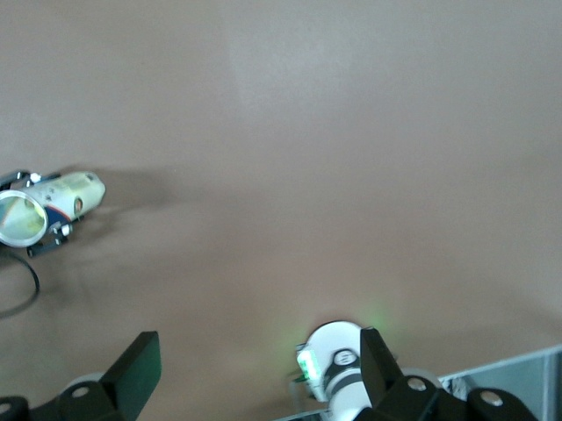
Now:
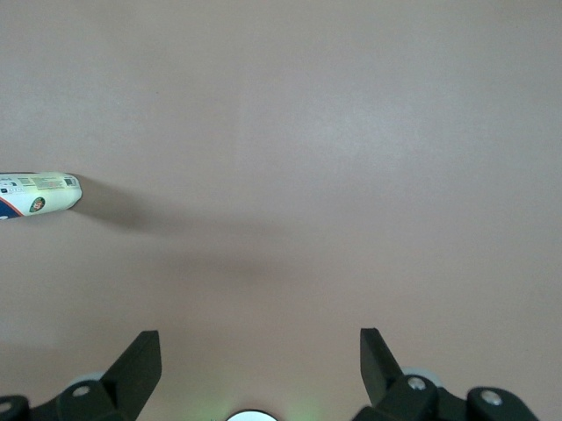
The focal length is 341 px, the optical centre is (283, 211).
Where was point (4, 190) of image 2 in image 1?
[49, 198]
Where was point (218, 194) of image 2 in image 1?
[236, 143]
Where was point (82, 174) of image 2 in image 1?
[98, 167]
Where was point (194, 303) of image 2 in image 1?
[246, 250]
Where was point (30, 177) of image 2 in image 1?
[60, 181]
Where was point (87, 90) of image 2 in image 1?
[70, 82]
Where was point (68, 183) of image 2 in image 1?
[91, 179]
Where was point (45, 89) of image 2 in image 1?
[26, 94]
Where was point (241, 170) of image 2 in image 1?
[250, 113]
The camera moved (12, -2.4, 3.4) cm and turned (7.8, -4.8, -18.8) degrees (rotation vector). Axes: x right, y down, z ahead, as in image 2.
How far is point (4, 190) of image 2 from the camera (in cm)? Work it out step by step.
Same point in image 1: (49, 198)
Lens distortion: small
With the camera's turn undone = (49, 198) rotated by (-7.8, 4.8, 18.8) degrees = (99, 177)
Shift in x = 99 − 4 = 95 px
Pixels from centre = 99 − 283 = -184 px
Depth = (focal length × move right − pixels from centre × move ahead) ÷ shift = (341 × 12 − (-184) × 3.4) ÷ 95 = (4092 − (-625.6)) ÷ 95 = 4717.6 ÷ 95 = 49.7 cm
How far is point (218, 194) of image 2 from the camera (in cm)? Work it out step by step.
Same point in image 1: (236, 143)
Lens distortion: small
With the camera's turn undone = (236, 143) rotated by (-7.8, 4.8, 18.8) degrees = (281, 183)
Shift in x = 281 − 218 = 63 px
Pixels from centre = 281 − 283 = -2 px
Depth = (focal length × move right − pixels from centre × move ahead) ÷ shift = (341 × 12 − (-2) × 3.4) ÷ 63 = (4092 − (-6.8)) ÷ 63 = 4098.8 ÷ 63 = 65.1 cm
